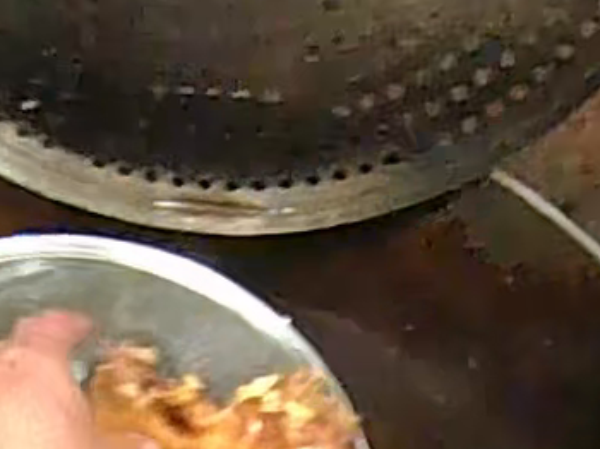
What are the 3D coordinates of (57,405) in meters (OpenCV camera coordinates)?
(-0.084, 0.063, 0.385)

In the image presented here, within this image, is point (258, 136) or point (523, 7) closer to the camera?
point (523, 7)

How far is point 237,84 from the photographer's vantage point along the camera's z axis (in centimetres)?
60.7

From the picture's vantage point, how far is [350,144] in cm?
62.2

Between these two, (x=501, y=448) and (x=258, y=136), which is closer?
(x=258, y=136)

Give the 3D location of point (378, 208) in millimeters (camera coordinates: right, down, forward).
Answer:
(43, -9, 636)

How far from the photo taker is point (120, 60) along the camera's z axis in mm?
600

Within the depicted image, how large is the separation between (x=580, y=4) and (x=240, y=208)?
0.21 meters

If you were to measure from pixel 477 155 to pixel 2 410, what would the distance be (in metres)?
0.32

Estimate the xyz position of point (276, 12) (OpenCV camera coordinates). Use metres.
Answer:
(-0.012, -0.108, 0.578)

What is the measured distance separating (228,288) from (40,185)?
0.14 metres

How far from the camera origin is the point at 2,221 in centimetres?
67.2

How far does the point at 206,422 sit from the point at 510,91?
0.752 ft

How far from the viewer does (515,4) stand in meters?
0.56

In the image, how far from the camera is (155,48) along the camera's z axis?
1.949ft

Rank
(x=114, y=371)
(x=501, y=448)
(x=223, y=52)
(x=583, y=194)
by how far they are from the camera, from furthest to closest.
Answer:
(x=583, y=194) → (x=501, y=448) → (x=223, y=52) → (x=114, y=371)

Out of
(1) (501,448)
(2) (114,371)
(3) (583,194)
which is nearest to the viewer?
(2) (114,371)

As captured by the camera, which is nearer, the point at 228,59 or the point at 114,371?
the point at 114,371

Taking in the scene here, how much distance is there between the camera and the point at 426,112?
0.60m

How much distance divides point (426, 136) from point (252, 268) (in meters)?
0.15

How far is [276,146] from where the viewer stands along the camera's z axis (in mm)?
627

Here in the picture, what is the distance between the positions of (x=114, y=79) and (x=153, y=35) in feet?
0.12

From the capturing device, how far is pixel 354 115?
0.61 metres
